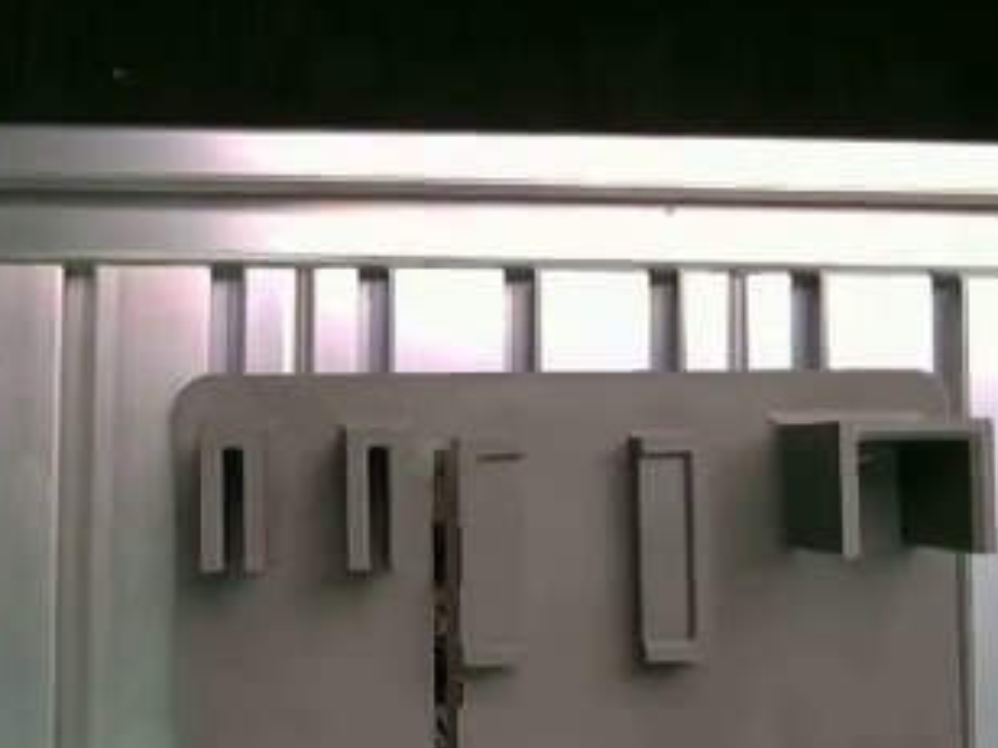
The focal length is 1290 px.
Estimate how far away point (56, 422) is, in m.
0.341
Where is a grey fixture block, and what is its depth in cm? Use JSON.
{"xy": [925, 503], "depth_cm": 33.0}
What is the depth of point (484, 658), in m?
0.325
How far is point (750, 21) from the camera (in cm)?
116.2
